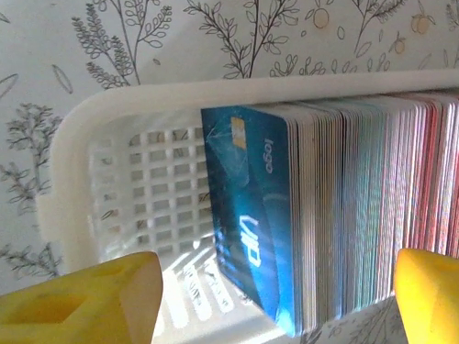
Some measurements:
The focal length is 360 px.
<question>To make the credit cards seen at (391, 186)'s bounding box enclose the blue card seen at (254, 205) as well, do you extend it on the right or left side?</question>
<answer>left</answer>
<question>To move the view from the credit cards seen at (391, 186) over to the blue card seen at (254, 205), should the frame pan right or left?</question>
<answer>left</answer>
